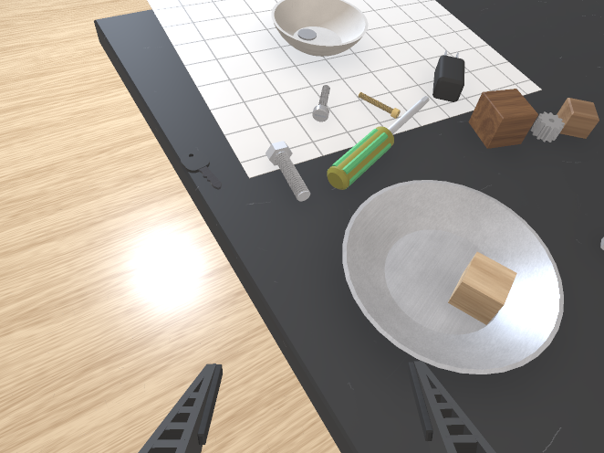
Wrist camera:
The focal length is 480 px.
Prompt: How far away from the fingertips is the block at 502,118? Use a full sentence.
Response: The distance separating the block at 502,118 from the fingertips is 33.3 cm.

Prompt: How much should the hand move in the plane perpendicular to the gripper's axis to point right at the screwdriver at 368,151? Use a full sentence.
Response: In the plane at right angles to the fingers, the tool must move to align with the screwdriver at 368,151 by 4.5 cm to the right and 0.6 cm up.

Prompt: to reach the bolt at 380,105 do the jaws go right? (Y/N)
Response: Y

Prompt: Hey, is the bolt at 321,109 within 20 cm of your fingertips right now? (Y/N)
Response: N

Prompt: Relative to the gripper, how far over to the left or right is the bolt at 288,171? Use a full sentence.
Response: With respect to the gripper tips, the lateral displacement of the bolt at 288,171 is 2.1 cm to the left.

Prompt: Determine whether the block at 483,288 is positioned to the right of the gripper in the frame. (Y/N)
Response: Y

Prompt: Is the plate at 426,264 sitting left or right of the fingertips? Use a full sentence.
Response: From the hand's current position, the plate at 426,264 is to the right.

